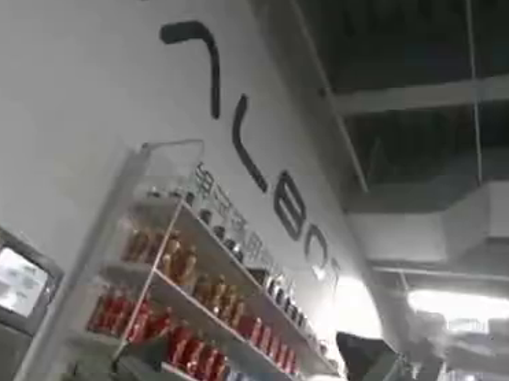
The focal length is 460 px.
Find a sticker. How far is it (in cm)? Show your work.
Pixel: (17, 280)
Edges: (4, 306), (27, 261)
Size in the image = √((27 − 4)² + (306 − 261)²) = 51 px
True size ≈ 8.0 cm
Distance = focal length × true size / size in the image = 460 × 8.0 / 51 = 72.2 cm
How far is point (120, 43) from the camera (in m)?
2.16
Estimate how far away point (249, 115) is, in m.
3.17
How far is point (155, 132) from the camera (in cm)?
238.6
